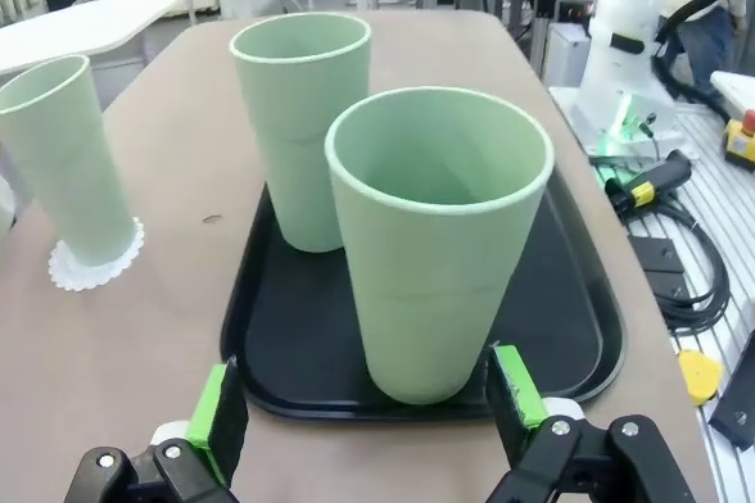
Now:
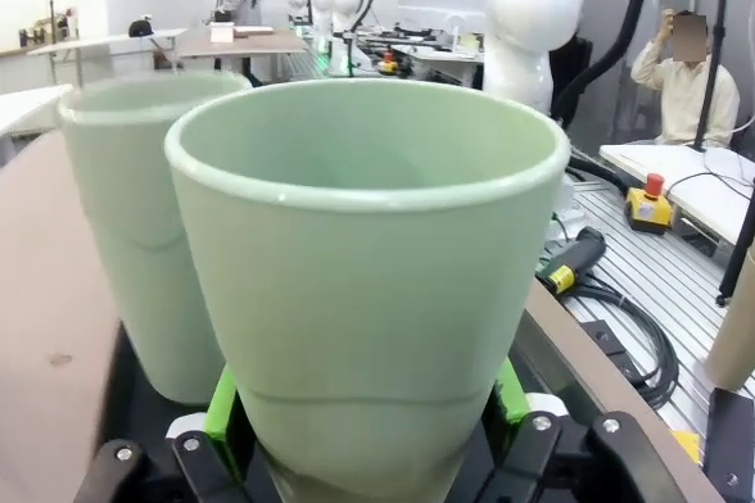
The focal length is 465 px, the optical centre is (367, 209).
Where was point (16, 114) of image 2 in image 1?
[153, 10]
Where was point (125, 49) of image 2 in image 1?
out of view
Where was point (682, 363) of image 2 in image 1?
[733, 297]
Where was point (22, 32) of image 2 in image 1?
out of view
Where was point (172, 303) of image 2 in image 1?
[306, 179]
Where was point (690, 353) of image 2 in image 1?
[743, 290]
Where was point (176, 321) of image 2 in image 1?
[308, 191]
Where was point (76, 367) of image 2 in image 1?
[224, 224]
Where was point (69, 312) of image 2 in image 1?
[221, 183]
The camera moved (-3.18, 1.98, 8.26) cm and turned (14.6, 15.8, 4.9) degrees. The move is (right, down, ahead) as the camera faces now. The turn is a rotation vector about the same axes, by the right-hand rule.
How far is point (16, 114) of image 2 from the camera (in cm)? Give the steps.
Match in image 1: (153, 10)
Lens distortion: too large to triangulate
Depth by eye ≈ 85.4 cm
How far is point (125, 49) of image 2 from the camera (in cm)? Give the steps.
Match in image 1: out of view, so can't triangulate
Depth by eye ≈ 298.9 cm
